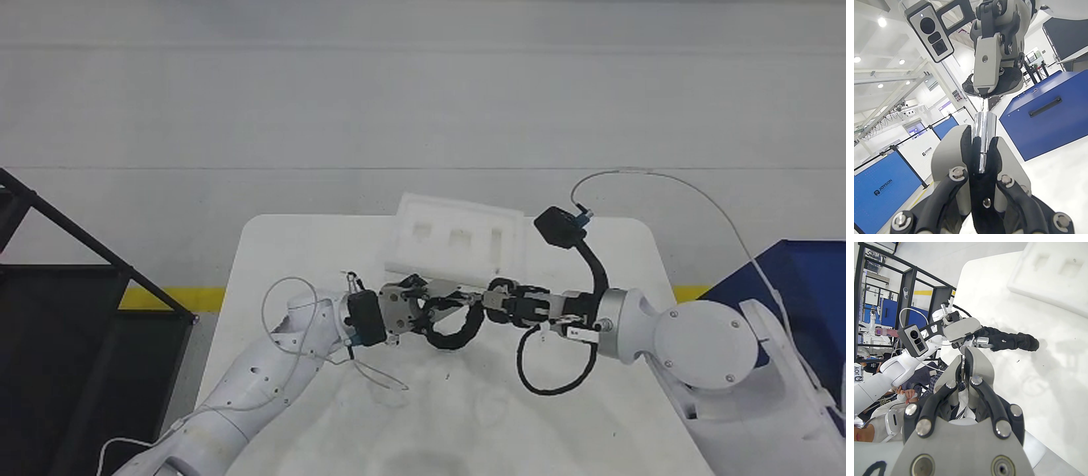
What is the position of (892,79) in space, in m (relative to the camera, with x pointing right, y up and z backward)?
(-2.595, 1.235, -5.551)

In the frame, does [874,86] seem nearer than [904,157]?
No

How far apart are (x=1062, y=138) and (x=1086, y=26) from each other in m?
3.797

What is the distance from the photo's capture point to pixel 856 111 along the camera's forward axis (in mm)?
5768

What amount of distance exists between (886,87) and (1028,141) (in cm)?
649.4

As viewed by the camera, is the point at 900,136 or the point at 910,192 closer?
the point at 910,192

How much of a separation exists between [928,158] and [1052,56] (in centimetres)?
486.4

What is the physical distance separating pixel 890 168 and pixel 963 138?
385.0cm

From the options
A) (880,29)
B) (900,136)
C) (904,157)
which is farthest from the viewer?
(900,136)

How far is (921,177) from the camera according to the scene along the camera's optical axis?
3.643m

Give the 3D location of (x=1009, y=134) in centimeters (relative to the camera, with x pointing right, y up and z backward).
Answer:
(18.6, -8.2, -73.6)

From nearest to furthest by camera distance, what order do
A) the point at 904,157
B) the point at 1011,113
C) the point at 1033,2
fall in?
the point at 1033,2, the point at 1011,113, the point at 904,157

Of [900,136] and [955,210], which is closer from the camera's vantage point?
[955,210]

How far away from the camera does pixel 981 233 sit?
0.310ft

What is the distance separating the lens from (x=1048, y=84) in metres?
0.901

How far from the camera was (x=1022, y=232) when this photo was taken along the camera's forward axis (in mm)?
56

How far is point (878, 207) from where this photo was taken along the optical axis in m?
2.833

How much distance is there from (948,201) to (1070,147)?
62.1 centimetres

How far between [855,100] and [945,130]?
130.31 inches

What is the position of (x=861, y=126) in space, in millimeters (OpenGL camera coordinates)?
(-4113, -344, -6029)

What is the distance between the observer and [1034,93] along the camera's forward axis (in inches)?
34.51

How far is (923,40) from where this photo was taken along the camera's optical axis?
216 millimetres

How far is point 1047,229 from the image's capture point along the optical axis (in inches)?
2.21
